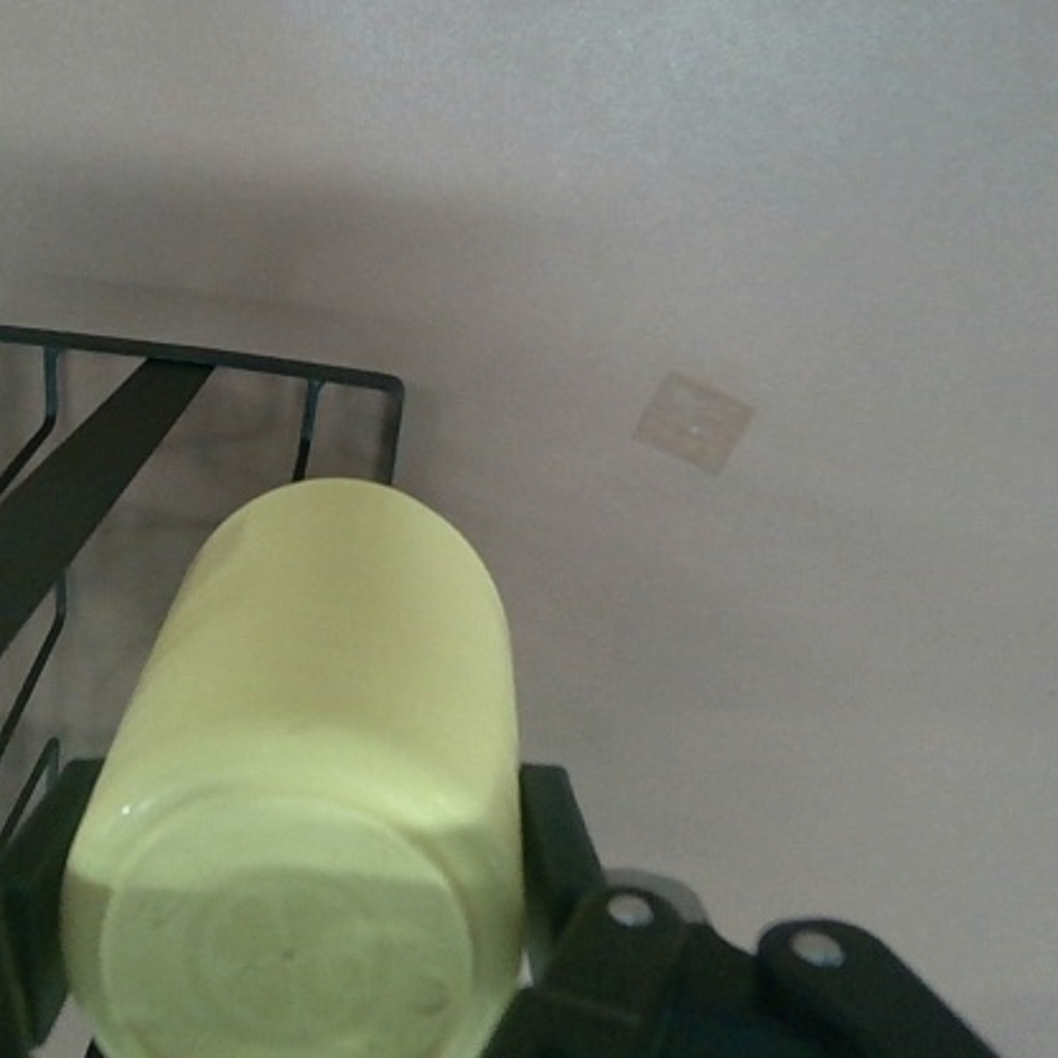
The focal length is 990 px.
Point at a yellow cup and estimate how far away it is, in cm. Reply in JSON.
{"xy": [293, 873], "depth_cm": 11.3}
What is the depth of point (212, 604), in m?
0.154
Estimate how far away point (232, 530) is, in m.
0.184
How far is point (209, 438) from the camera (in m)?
0.304
